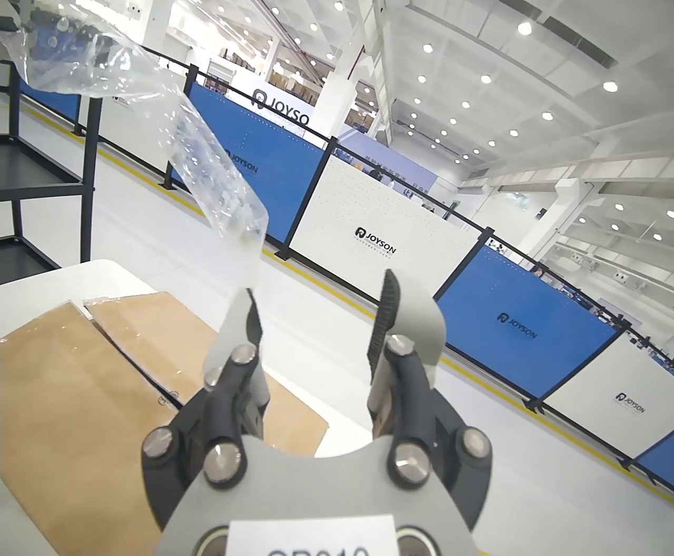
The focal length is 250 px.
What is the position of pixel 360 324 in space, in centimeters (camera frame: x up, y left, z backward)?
(-31.7, -28.7, -211.2)

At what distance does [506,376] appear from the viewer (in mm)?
2415

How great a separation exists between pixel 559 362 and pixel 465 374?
90.3 centimetres

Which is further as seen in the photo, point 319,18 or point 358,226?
point 319,18

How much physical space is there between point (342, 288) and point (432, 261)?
0.883 meters

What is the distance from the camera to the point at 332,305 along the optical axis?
2.144 metres

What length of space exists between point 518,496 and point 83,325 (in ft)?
7.129

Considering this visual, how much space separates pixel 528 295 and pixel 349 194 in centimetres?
179.2

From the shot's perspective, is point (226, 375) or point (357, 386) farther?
point (357, 386)

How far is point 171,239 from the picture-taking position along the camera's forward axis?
1.846 m

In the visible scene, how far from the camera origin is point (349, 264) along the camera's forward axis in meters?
2.461

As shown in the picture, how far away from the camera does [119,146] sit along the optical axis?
268.3 centimetres

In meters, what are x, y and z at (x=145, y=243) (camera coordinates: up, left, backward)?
(0.301, 1.205, -1.684)

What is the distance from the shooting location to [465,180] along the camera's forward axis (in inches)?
228.28

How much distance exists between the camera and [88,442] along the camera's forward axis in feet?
0.635

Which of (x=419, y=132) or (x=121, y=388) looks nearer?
(x=121, y=388)

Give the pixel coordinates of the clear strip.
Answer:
(210, 169)

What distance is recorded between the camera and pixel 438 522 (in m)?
0.051
